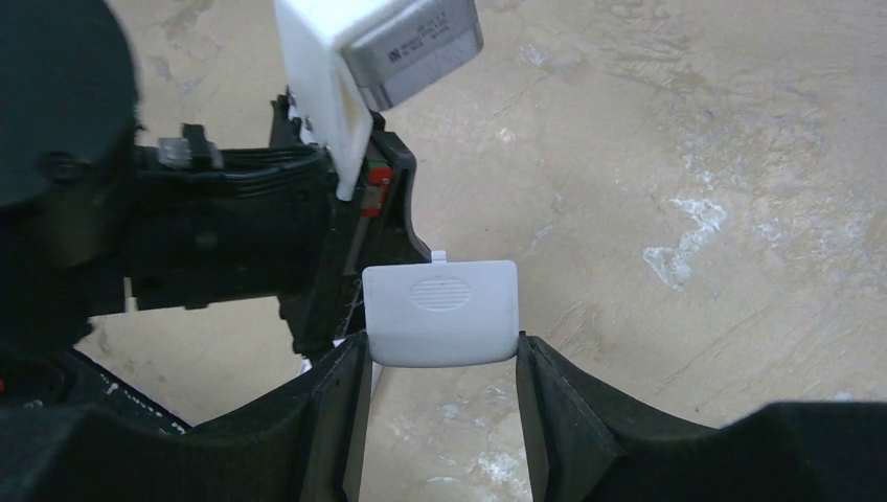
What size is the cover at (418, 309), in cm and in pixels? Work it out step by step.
Physical size ≈ 4.7 cm
Edges: (365, 311), (518, 307)
Apparent size = √((518 − 365)² + (311 − 307)²) = 153 px
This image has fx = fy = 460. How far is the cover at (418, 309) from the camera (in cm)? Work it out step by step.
Distance from the camera = focal length × physical size ÷ apparent size = 460 × 4.7 ÷ 153 = 14.1 cm
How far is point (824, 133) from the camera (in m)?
0.271
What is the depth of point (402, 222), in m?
0.196
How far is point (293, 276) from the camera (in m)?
0.172
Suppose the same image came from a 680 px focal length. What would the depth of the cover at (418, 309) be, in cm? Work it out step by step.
Distance from the camera = focal length × physical size ÷ apparent size = 680 × 4.7 ÷ 153 = 20.9 cm
